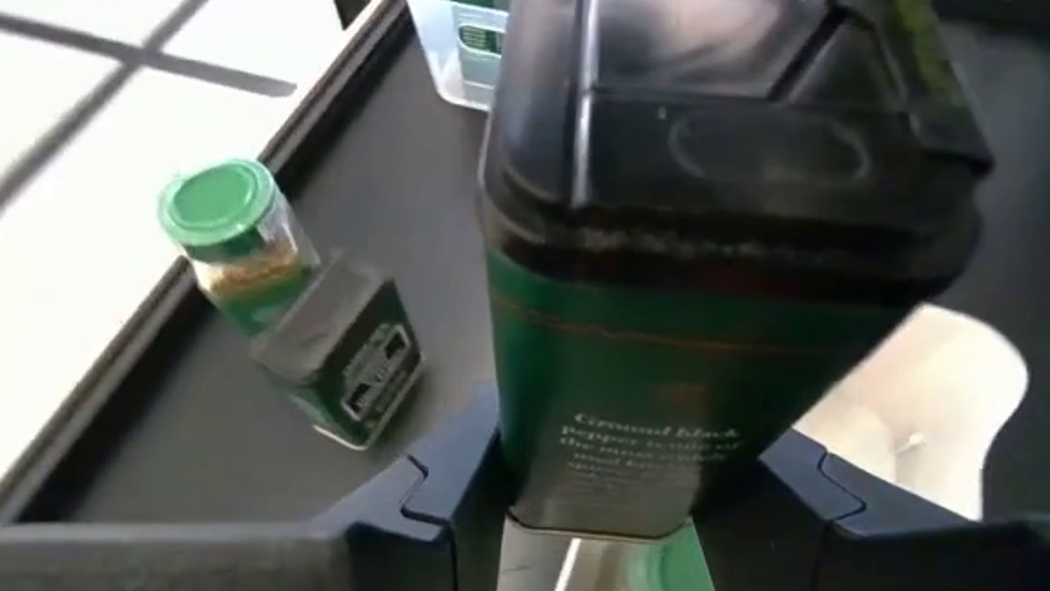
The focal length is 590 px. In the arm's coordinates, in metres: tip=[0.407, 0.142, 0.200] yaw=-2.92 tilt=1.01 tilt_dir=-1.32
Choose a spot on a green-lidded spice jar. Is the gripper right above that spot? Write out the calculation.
Green-lidded spice jar: pixel (225, 210)
Where the gripper would land: (590, 409)
Gap right in the picture ≈ -0.132 m
Gap up in the picture ≈ 0.115 m
Picture right, in the arm's axes = (cos(yaw), sin(yaw)) = (cos(-2.92), sin(-2.92)) = (-0.976, -0.220)
Picture up, in the arm's axes = (-sin(yaw), cos(yaw)) = (0.220, -0.976)
Move = gap right × picture right + gap up × picture up = -0.132 × (-0.976, -0.220) + 0.115 × (0.220, -0.976) = (0.154, -0.083) m
Target = tip + move = (0.407, 0.142) + (0.154, -0.083) = (0.561, 0.059) m
Distance to move = √(0.154² + (-0.083)²) = 0.175 m
Lined up (within 0.02 m)? 0.175 ≥ 0.02, so no
